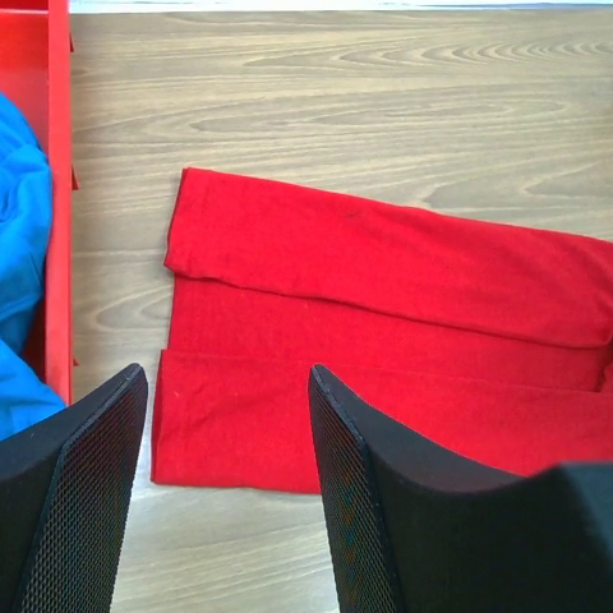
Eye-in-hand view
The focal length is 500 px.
[request] A person stands in front of the camera, facing it. Which of their hands, right or left, is farther from the rigid red plastic bin at (10, 41)?
[reply] Left.
[request] Which way, right or left, should the rigid red plastic bin at (10, 41) be pushed, as seen from the camera, to bring it to the middle of the picture?
[reply] Right.
